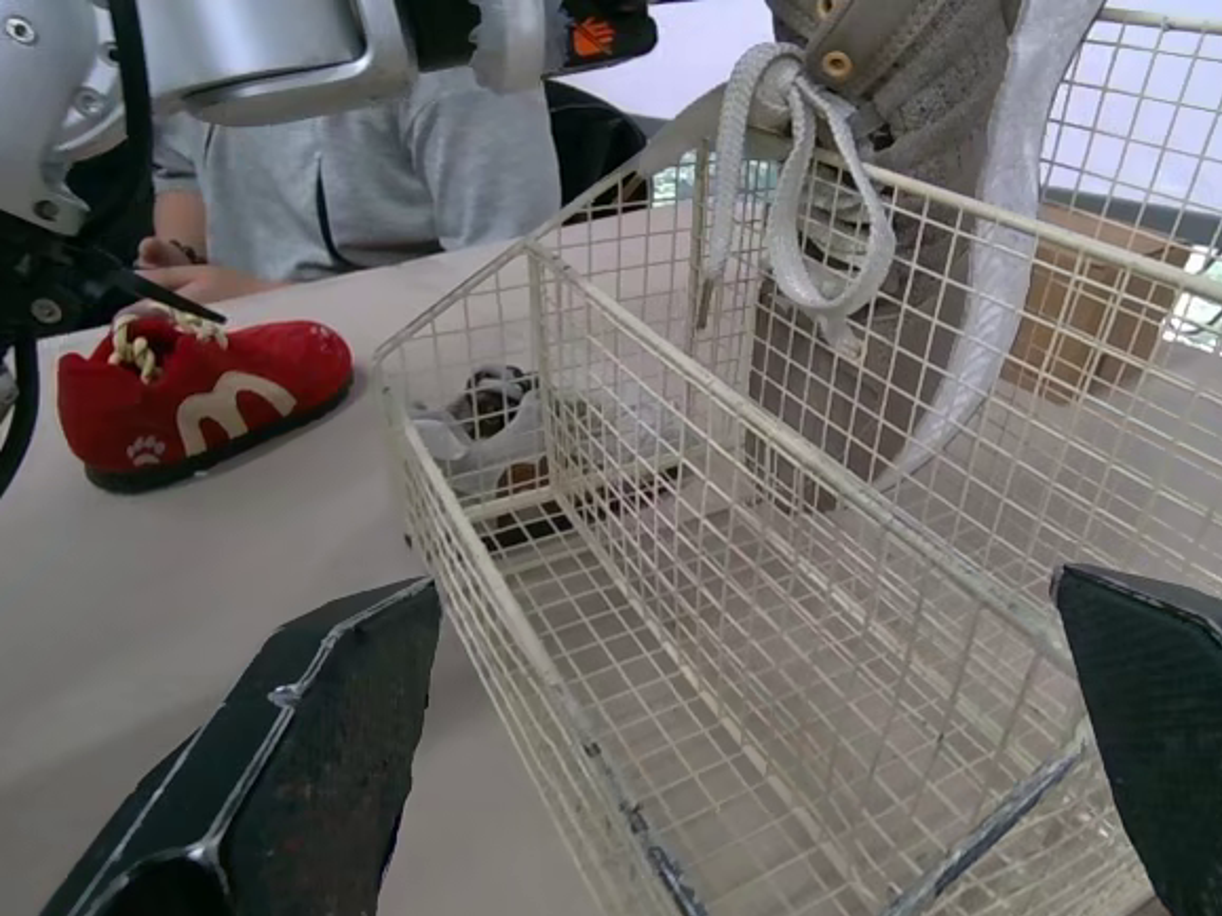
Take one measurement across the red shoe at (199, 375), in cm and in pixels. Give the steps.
Actual size ≈ 13.0 cm
Edge pixels: (66, 437), (313, 323)
Size in the image = √((313 - 66)² + (437 - 323)²) = 272 px
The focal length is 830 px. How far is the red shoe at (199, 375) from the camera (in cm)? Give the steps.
Depth = focal length · actual size / size in the image = 830 · 13.0 / 272 = 39.7 cm
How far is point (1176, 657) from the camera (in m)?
0.076
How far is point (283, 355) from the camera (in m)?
0.438
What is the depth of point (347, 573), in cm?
34.2
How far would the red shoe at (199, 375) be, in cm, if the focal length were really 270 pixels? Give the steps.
Depth = focal length · actual size / size in the image = 270 · 13.0 / 272 = 12.9 cm
